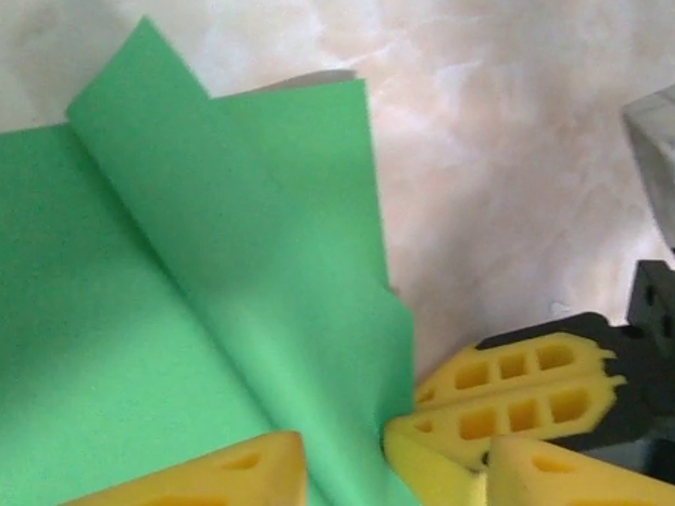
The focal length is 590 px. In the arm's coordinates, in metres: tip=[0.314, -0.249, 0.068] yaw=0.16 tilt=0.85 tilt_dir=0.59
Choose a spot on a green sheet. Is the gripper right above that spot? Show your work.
Green sheet: pixel (94, 373)
Going straight down, the gripper lands at: (224, 379)
Error right in the picture ≈ -0.027 m
Error up in the picture ≈ 0.007 m
Picture right, in the arm's axes = (cos(yaw), sin(yaw)) = (cos(0.16), sin(0.16)) = (0.987, 0.159)
Picture up, in the arm's axes = (-sin(yaw), cos(yaw)) = (-0.159, 0.987)
Move = error right · picture right + error up · picture up = -0.027 · (0.987, 0.159) + 0.007 · (-0.159, 0.987) = (-0.028, 0.003) m
Goal = tip + move = (0.314, -0.249) + (-0.028, 0.003) = (0.286, -0.246) m
Distance to move = √((-0.028)² + 0.003²) = 0.028 m
Lined up (within 0.02 m)? 0.028 ≥ 0.02, so no
